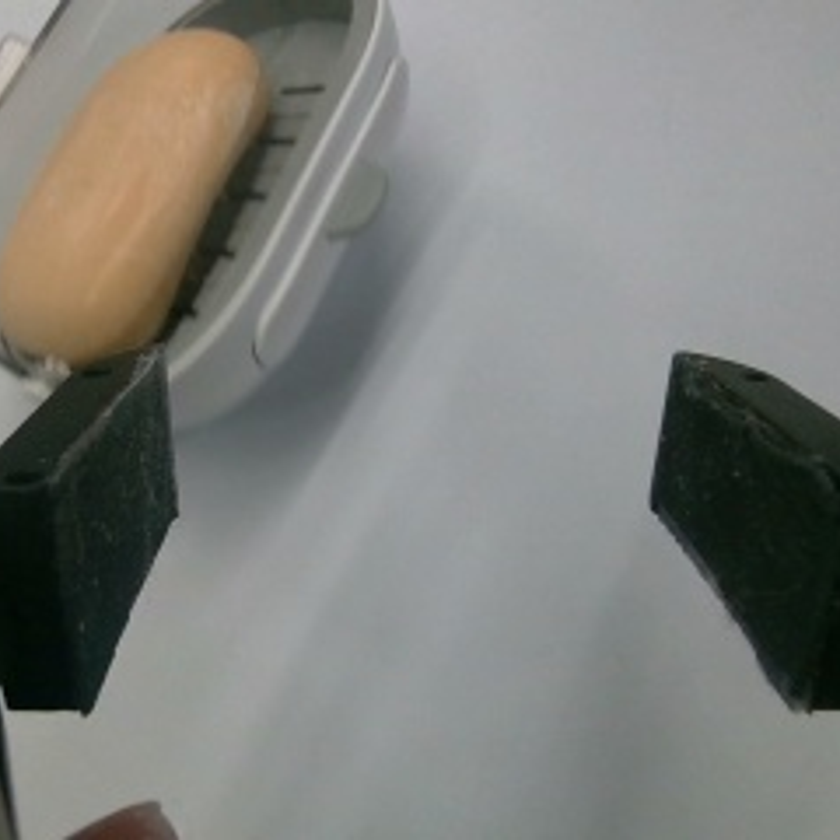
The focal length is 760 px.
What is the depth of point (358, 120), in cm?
16.7
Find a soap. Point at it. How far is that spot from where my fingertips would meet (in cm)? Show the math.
Where the fingertips would meet: pixel (401, 387), depth ≈ 10.8 cm
Soap: pixel (162, 127), depth ≈ 16.7 cm
Forward = object depth - fingertip depth = 16.7 - 10.8 = 5.9 cm
Right of the fingertips ≈ -5.0 cm
Down from the fingertips ≈ -6.0 cm
Straight-line distance = √(forward² + right² + down²) = √(5.9² + (-5.0)² + (-6.0)²) = 9.8 cm
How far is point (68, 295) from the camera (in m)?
0.158
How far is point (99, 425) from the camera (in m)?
0.084
